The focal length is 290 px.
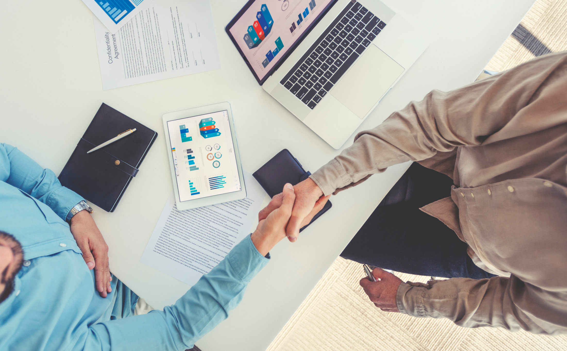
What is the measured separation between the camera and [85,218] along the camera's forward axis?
79cm

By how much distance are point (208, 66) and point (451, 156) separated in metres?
0.72

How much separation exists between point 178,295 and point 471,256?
829mm

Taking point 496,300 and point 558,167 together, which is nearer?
point 558,167

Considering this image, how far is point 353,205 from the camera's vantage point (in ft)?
2.48

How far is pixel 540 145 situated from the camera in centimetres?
51

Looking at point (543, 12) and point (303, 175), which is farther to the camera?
point (543, 12)

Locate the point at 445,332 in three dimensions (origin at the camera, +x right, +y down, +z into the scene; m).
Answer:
(0.78, 0.76, 1.38)

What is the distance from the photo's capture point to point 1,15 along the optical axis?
2.72 ft

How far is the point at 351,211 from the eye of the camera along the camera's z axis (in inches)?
29.7

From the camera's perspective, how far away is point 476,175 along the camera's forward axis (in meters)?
0.64

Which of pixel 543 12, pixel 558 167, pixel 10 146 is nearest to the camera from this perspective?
pixel 558 167

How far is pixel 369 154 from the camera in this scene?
2.14ft

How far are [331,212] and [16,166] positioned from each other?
87cm

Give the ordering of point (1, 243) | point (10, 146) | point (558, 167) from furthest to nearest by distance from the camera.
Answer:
point (10, 146) → point (1, 243) → point (558, 167)

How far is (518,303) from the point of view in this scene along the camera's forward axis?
2.03ft

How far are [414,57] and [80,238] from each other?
1010 millimetres

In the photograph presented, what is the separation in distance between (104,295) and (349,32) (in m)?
0.96

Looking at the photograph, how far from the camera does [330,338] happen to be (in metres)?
1.39

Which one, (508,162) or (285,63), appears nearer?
(508,162)

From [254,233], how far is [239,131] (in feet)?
0.92

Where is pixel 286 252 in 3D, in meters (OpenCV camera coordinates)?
(0.01, 0.20, 0.76)

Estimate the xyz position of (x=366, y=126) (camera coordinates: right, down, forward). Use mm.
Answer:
(224, -132, 770)
